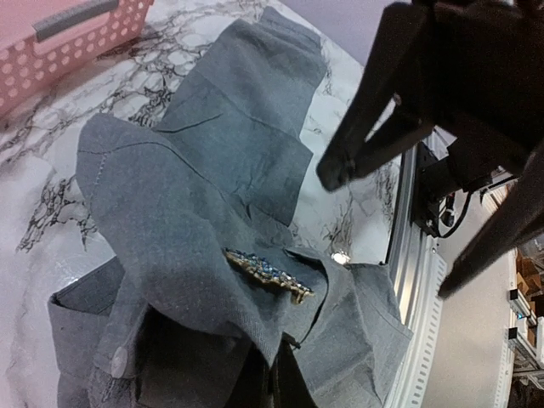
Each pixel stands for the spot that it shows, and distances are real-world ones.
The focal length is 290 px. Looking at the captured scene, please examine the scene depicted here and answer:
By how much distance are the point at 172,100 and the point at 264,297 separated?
23.8 cm

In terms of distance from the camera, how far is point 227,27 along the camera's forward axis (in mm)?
352

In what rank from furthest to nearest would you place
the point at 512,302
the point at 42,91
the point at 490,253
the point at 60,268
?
the point at 512,302, the point at 42,91, the point at 60,268, the point at 490,253

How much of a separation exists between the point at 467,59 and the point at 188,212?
127 millimetres

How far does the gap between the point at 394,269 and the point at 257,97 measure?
0.280 m

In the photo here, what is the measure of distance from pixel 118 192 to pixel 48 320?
0.425 feet

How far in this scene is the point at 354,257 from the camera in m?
0.309

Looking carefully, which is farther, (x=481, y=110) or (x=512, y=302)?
(x=512, y=302)

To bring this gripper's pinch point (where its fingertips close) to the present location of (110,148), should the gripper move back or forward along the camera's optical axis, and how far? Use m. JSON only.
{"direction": "forward", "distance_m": 0.043}

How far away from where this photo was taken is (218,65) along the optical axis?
0.313m

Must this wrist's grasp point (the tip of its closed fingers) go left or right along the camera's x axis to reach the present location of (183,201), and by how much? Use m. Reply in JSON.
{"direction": "left", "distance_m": 0.037}

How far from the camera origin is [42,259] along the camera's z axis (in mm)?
167

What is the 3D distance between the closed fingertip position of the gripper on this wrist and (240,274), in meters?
0.030

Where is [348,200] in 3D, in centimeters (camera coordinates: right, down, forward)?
(9.4, 0.1, 33.6)

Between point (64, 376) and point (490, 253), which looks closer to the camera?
point (490, 253)

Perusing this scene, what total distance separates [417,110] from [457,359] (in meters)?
0.464

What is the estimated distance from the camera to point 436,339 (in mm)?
351

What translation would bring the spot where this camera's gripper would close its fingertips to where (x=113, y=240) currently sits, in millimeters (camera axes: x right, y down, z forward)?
(-67, -35, 19)

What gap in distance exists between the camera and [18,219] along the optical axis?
0.165 m

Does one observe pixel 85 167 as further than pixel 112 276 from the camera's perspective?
No

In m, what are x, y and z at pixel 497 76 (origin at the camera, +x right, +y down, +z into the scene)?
(0.085, -0.046, 0.078)

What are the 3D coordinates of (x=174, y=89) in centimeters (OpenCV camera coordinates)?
(-9.9, -11.4, 27.7)

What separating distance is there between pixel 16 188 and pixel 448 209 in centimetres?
62.4

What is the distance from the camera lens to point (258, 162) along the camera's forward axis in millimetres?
284

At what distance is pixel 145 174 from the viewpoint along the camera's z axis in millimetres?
127

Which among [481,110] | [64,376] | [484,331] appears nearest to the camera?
[481,110]

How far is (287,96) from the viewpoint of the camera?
352 millimetres
